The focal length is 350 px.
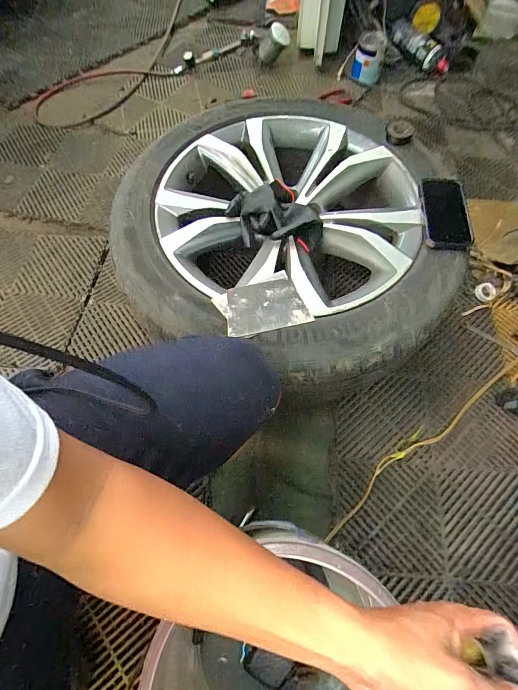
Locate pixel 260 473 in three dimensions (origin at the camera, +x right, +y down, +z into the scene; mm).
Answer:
(3, 263, 717)

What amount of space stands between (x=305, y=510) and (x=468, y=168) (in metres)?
1.112

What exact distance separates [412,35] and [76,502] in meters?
1.695

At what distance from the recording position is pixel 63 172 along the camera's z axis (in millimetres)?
1078

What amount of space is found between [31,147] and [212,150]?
789mm

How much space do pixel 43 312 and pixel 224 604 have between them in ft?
2.753

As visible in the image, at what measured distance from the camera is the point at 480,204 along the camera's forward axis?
102.2 cm

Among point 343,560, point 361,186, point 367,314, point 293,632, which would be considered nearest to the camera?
point 293,632

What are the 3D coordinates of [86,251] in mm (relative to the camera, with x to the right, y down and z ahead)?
(-467, -252, 951)

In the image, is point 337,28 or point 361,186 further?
point 337,28

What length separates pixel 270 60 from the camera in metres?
1.265

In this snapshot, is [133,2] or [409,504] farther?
[133,2]

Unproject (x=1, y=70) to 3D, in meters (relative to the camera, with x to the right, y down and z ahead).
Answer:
(-0.903, -0.963, 1.231)

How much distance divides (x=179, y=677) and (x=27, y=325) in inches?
30.91

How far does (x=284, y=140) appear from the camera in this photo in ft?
2.683

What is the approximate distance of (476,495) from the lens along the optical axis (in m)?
0.700

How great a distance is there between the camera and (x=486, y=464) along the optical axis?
0.724 metres

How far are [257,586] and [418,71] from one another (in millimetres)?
1669

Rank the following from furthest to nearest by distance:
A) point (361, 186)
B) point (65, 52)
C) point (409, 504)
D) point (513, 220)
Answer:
point (65, 52)
point (513, 220)
point (361, 186)
point (409, 504)

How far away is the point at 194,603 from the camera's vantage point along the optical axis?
0.878 ft

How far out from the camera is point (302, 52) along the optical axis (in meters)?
1.245

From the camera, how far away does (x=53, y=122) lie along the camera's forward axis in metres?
1.181

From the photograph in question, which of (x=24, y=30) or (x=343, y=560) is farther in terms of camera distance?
(x=24, y=30)
